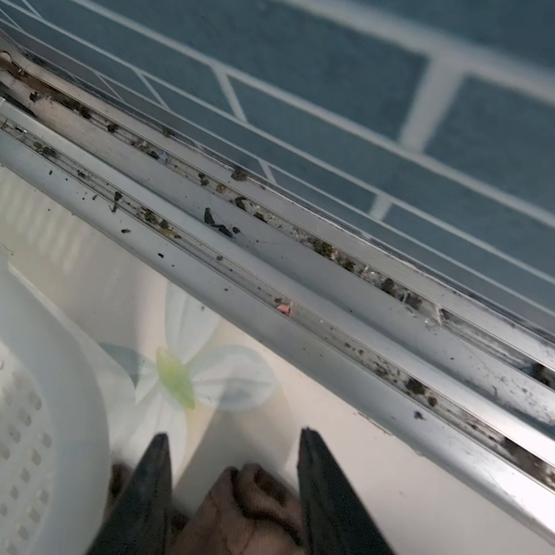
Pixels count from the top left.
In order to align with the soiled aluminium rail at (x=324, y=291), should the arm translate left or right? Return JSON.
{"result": "right"}
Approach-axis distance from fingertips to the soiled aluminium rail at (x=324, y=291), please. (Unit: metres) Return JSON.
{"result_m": 0.116}
